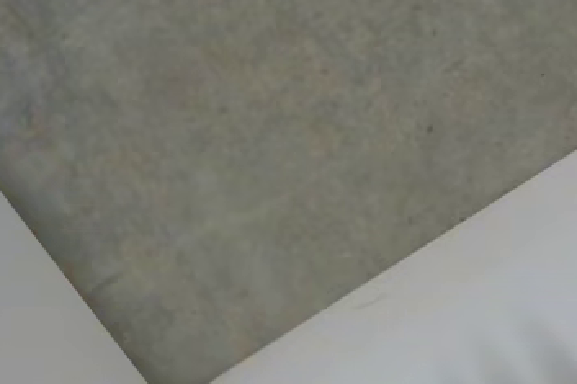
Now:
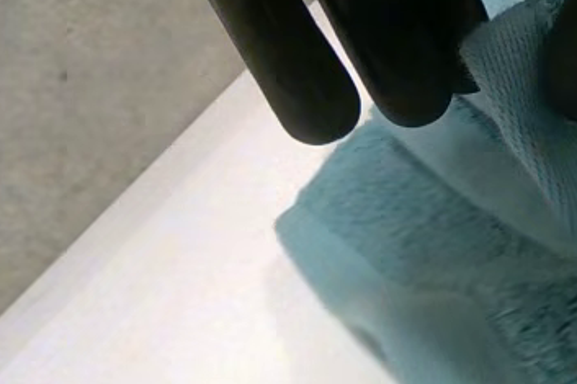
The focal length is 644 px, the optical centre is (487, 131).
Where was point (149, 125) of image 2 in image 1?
[477, 184]
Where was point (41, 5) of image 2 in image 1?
[433, 71]
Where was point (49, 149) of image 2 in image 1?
[402, 184]
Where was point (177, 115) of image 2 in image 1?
[499, 182]
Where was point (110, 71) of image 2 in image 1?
[463, 133]
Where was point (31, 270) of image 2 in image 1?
[358, 277]
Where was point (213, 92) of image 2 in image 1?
[532, 170]
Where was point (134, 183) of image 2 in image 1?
[454, 230]
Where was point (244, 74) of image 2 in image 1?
[562, 161]
